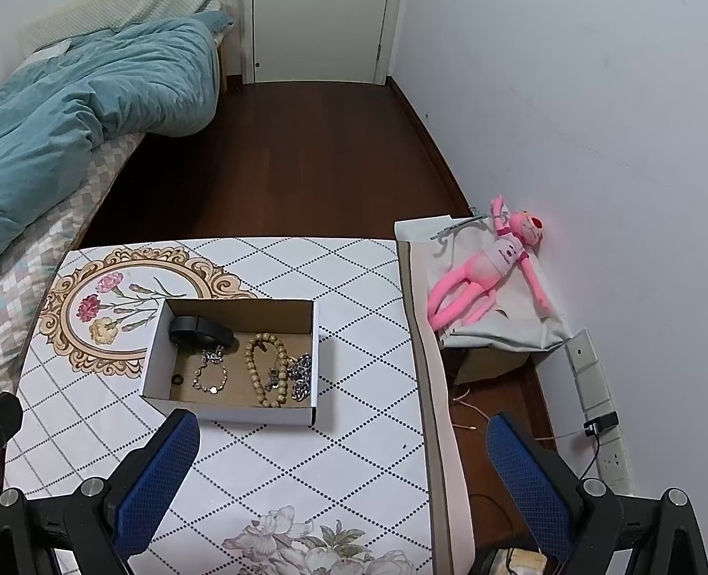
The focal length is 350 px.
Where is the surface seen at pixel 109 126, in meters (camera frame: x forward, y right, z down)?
(0.612, -0.576, -0.400)

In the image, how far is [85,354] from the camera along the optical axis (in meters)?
0.363

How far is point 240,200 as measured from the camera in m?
1.223

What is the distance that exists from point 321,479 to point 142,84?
969 mm

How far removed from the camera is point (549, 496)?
0.212 ft

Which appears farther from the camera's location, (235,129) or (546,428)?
(235,129)

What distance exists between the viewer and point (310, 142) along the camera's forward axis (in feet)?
4.930

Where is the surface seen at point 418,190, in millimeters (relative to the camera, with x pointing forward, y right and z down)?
(1377, 265, -402)

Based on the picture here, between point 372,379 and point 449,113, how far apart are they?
1.271m

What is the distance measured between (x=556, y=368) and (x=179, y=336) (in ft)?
2.689

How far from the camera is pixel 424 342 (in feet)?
1.521

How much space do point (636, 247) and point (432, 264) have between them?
19.66 inches

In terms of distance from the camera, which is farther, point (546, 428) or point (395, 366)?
point (546, 428)

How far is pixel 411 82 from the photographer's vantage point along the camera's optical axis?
1675mm

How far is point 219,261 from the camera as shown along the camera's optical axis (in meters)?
0.480

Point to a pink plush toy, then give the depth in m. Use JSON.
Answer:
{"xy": [491, 264], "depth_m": 0.812}

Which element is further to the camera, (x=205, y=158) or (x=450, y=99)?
(x=205, y=158)

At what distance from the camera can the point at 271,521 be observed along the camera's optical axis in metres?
0.290

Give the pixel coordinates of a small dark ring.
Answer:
(175, 380)
